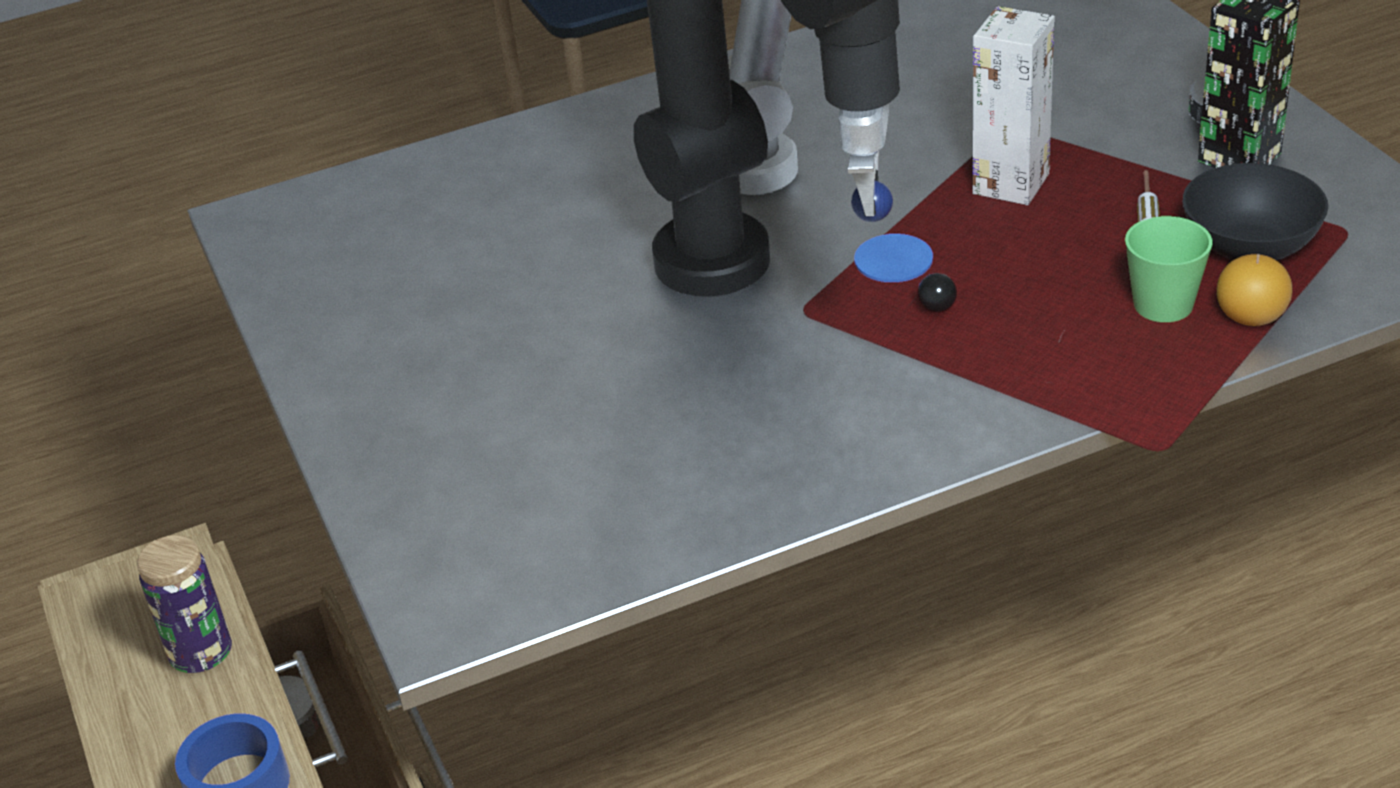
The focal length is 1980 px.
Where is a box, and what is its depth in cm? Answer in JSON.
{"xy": [1012, 104], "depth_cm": 222.1}
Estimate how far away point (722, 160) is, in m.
2.119
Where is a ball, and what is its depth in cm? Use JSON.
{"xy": [880, 203], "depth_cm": 187.9}
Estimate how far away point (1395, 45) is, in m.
3.876
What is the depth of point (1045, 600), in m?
2.800
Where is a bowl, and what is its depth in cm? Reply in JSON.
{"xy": [1255, 209], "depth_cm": 222.9}
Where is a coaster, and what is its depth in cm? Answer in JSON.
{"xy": [893, 258], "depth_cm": 222.9}
